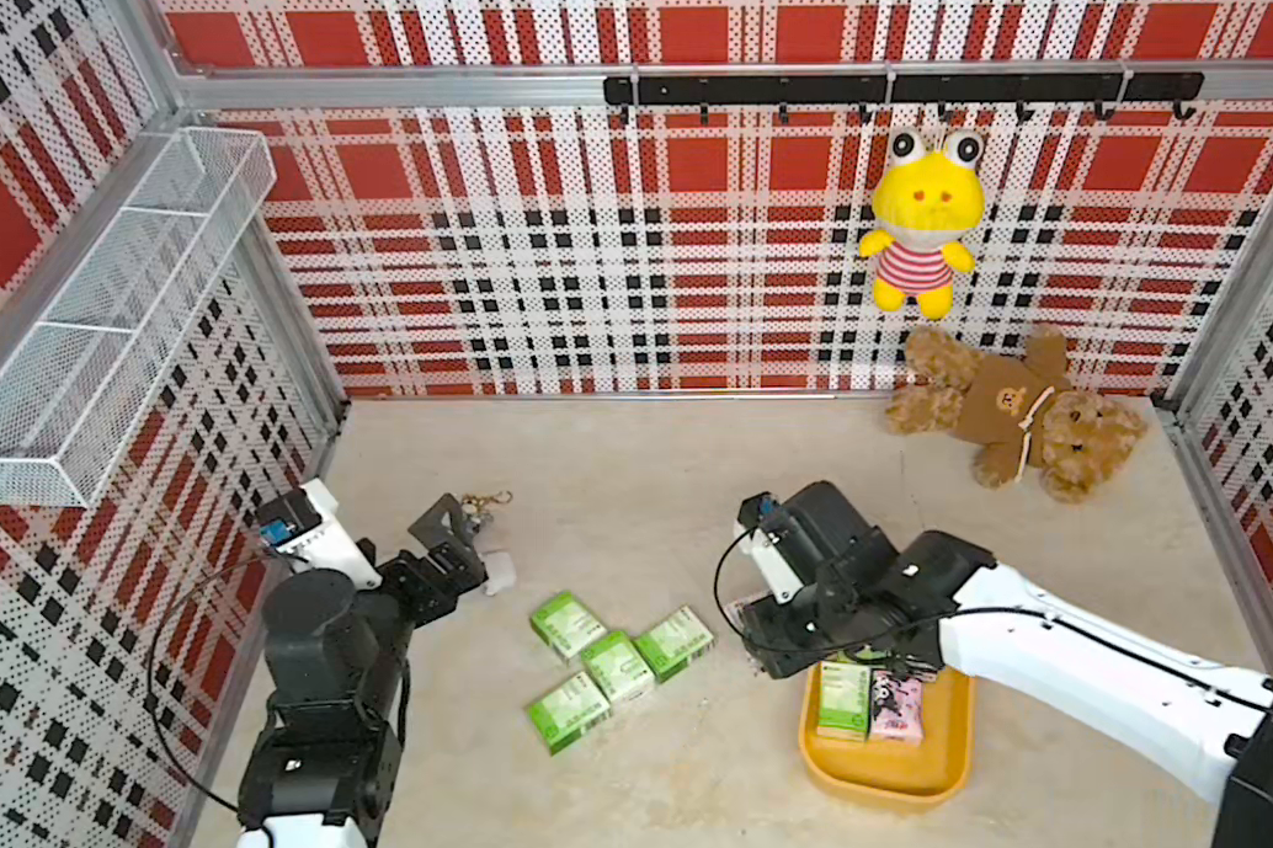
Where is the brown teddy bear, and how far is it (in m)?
(1023, 416), 1.113 m
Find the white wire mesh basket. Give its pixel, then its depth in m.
(59, 417), 0.704 m
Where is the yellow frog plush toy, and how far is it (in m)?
(917, 252), 1.003 m
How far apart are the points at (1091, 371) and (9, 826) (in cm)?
127.7
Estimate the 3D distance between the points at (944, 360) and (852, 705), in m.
0.477
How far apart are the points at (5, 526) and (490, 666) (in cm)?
44.5
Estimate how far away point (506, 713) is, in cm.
95.0
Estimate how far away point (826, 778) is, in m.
0.845
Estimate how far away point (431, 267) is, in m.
1.128
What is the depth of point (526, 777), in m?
0.915
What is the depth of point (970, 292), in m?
1.171
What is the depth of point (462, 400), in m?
1.268
